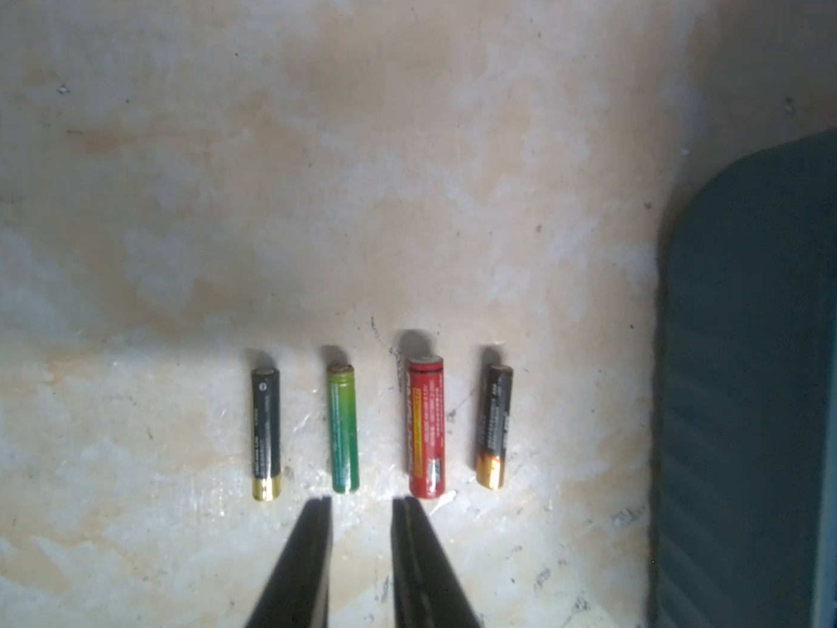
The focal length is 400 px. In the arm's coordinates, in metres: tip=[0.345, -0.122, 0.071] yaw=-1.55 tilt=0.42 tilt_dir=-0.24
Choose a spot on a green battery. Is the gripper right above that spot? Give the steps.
Green battery: pixel (343, 429)
Where the gripper would land: (357, 430)
Offset right in the image ≈ -0.004 m
Offset up in the image ≈ 0.001 m
Image right, in the arm's axes = (cos(yaw), sin(yaw)) = (cos(-1.55), sin(-1.55)) = (0.021, -1.000)
Image up, in the arm's axes = (-sin(yaw), cos(yaw)) = (1.000, 0.021)
Move = offset right · image right + offset up · image up = -0.004 · (0.021, -1.000) + 0.001 · (1.000, 0.021) = (0.001, 0.004) m
Target = tip + move = (0.345, -0.122) + (0.001, 0.004) = (0.346, -0.118) m
Length of the move = √(0.001² + 0.004²) = 0.004 m
Lined up (within 0.02 m)? 0.004 < 0.02, so yes
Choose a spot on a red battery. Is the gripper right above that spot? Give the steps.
Red battery: pixel (426, 426)
Where the gripper would land: (357, 430)
Offset right in the image ≈ 0.024 m
Offset up in the image ≈ 0.002 m
Image right, in the arm's axes = (cos(yaw), sin(yaw)) = (cos(-1.55), sin(-1.55)) = (0.021, -1.000)
Image up, in the arm's axes = (-sin(yaw), cos(yaw)) = (1.000, 0.021)
Move = offset right · image right + offset up · image up = 0.024 · (0.021, -1.000) + 0.002 · (1.000, 0.021) = (0.003, -0.024) m
Target = tip + move = (0.345, -0.122) + (0.003, -0.024) = (0.348, -0.146) m
Length of the move = √(0.003² + (-0.024)²) = 0.024 m
Lined up (within 0.02 m)? 0.024 ≥ 0.02, so no
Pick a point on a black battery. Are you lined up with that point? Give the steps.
Black battery: pixel (265, 432)
Where the gripper would land: (357, 430)
Offset right in the image ≈ -0.031 m
Offset up in the image ≈ 0.002 m
Image right, in the arm's axes = (cos(yaw), sin(yaw)) = (cos(-1.55), sin(-1.55)) = (0.021, -1.000)
Image up, in the arm's axes = (-sin(yaw), cos(yaw)) = (1.000, 0.021)
Move = offset right · image right + offset up · image up = -0.031 · (0.021, -1.000) + 0.002 · (1.000, 0.021) = (0.001, 0.031) m
Target = tip + move = (0.345, -0.122) + (0.001, 0.031) = (0.346, -0.091) m
Length of the move = √(0.001² + 0.031²) = 0.031 m
Lined up (within 0.02 m)? 0.031 ≥ 0.02, so no
